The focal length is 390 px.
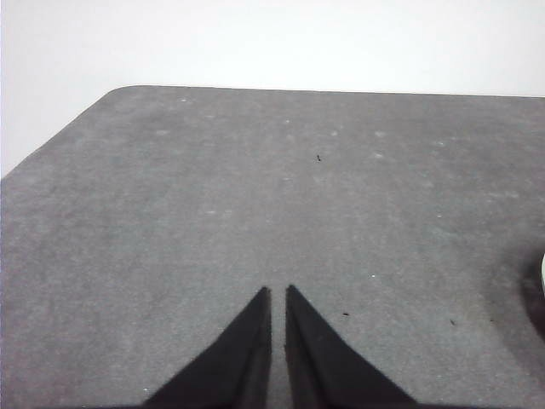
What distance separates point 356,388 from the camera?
0.231 feet

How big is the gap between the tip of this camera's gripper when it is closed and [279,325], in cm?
14.6

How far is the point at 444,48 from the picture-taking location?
67.9cm

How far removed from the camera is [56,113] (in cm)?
74.0

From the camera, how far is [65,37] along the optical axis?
0.67m

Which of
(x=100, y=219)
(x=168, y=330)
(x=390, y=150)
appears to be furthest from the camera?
(x=390, y=150)

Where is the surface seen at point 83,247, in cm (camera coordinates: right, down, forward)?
(-16.3, 3.6, 32.6)

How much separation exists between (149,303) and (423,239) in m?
0.23

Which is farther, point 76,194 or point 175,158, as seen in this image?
point 175,158

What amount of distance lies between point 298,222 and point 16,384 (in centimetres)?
23.7

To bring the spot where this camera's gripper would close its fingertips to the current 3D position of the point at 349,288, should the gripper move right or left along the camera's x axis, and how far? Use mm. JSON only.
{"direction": "right", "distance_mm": 52}

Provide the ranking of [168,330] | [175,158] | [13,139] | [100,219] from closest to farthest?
[168,330] < [100,219] < [175,158] < [13,139]

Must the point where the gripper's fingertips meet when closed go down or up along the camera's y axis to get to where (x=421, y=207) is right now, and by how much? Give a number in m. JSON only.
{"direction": "up", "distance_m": 0.027}

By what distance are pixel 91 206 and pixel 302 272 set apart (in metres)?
0.22

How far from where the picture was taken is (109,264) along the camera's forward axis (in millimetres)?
309

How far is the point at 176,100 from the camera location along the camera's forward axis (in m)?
0.65

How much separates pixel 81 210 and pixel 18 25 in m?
0.49

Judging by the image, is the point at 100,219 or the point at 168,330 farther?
the point at 100,219

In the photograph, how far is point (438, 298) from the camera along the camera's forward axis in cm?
28.6

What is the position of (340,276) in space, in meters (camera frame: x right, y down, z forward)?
(0.048, 0.056, 0.303)

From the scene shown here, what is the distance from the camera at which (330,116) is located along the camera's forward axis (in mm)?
608

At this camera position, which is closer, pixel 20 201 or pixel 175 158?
pixel 20 201

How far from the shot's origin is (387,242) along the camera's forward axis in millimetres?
341

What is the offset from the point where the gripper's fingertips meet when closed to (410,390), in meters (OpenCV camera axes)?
(0.075, 0.077, 0.101)

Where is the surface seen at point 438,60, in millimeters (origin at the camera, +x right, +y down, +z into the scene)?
(284, -257, 690)

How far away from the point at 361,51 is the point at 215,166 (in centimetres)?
38.7

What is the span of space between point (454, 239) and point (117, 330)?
0.927 ft
